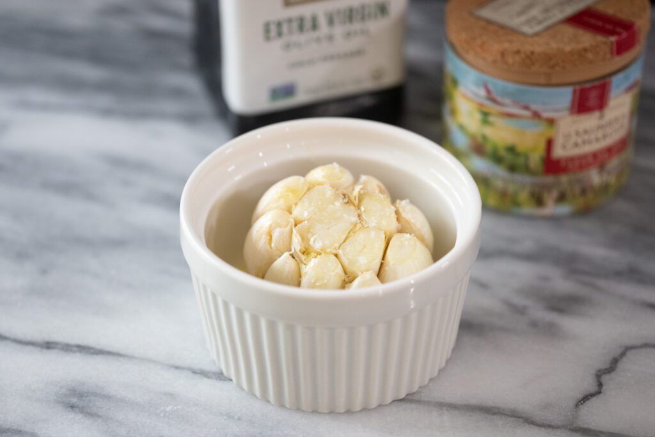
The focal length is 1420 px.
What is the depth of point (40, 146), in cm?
55.6
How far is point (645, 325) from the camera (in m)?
0.471
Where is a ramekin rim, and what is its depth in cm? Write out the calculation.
Position in the image: (350, 293)
Opposite edges: (180, 222), (479, 217)
Size in the image = √((479 − 180)² + (222 − 217)²) = 299 px
True size ≈ 8.7 cm
Depth = focal length × true size / size in the image = 1420 × 8.7 / 299 = 41.3 cm
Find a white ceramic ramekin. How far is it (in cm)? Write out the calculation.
Position in the image: (329, 322)
Opposite edges: (288, 123), (366, 406)
Size in the image = √((366 − 288)² + (406 − 123)²) = 294 px
True size ≈ 8.9 cm
Depth = focal length × true size / size in the image = 1420 × 8.9 / 294 = 43.0 cm
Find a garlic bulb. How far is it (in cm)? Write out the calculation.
Position in the image: (335, 233)
Opposite edges: (250, 230), (434, 237)
Size in the image = √((434 − 250)² + (237 − 230)²) = 184 px
True size ≈ 5.6 cm
Depth = focal length × true size / size in the image = 1420 × 5.6 / 184 = 43.2 cm
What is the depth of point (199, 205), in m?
0.443
